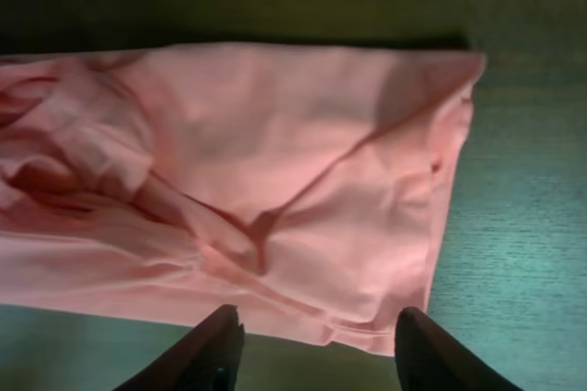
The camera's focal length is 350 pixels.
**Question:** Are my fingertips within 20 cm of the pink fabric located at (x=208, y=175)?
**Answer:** Yes

